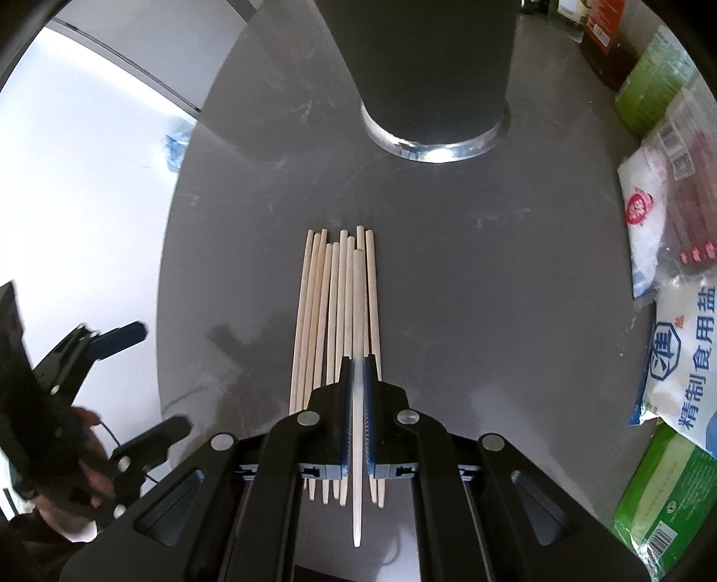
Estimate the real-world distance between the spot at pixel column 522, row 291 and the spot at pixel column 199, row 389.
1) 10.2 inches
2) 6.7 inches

1) 10.2 inches

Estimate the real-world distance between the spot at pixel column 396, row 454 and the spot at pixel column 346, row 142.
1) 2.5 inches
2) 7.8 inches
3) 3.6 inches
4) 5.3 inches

2) 7.8 inches

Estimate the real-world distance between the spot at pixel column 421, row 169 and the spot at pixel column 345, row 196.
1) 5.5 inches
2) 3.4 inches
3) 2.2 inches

3) 2.2 inches

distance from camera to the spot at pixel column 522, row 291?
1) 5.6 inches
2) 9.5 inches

1) 5.6 inches

